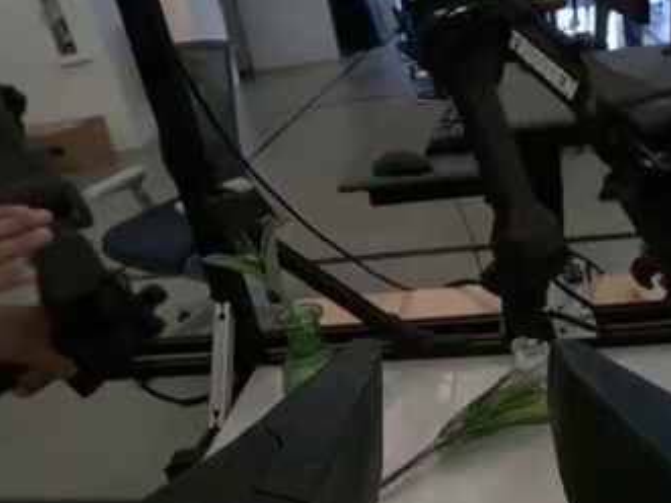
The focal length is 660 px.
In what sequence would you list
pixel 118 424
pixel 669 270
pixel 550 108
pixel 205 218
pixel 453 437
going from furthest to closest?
pixel 118 424
pixel 550 108
pixel 205 218
pixel 453 437
pixel 669 270

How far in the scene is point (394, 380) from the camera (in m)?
0.800

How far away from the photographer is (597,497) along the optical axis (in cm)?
8.2

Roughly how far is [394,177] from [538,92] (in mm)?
334

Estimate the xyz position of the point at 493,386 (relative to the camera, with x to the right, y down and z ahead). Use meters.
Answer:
(0.183, 0.155, 0.742)

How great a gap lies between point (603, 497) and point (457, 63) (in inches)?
25.97

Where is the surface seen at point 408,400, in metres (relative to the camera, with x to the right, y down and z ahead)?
(0.087, 0.173, 0.761)

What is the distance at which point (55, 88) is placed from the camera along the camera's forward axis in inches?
217.75

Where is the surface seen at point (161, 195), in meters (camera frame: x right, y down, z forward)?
(-0.718, -0.234, 2.839)

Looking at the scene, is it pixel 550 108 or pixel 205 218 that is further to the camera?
pixel 550 108

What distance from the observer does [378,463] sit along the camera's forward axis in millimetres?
101

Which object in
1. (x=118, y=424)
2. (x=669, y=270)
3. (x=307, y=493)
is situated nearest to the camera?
(x=307, y=493)

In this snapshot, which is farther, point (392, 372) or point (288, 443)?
point (392, 372)

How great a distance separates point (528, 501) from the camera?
584 millimetres

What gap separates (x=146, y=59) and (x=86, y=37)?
5226 millimetres

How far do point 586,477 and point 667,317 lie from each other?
2.591 ft

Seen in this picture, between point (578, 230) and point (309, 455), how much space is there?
9.998 ft

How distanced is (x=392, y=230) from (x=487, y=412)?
256.4 cm

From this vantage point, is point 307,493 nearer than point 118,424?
Yes

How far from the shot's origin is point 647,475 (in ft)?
0.222

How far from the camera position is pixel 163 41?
0.725m

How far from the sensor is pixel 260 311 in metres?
0.925

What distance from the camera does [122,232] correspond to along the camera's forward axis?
2548mm
